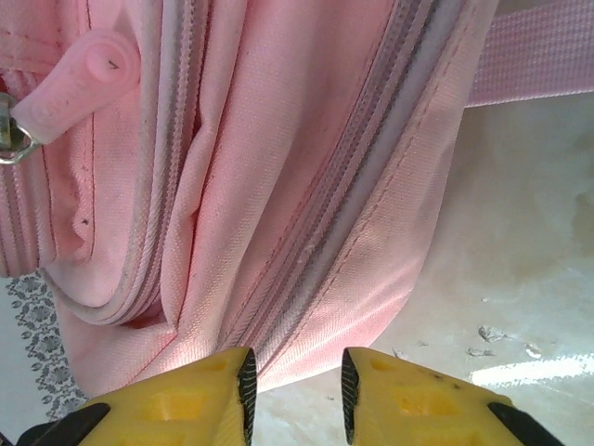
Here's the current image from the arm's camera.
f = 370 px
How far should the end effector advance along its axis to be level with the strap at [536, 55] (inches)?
2.0
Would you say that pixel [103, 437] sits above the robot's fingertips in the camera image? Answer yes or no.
No
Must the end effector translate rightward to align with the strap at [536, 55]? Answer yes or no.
Yes
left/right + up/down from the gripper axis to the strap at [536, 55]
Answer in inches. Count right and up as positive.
(2.8, 2.8)
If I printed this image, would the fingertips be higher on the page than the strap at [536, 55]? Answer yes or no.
No
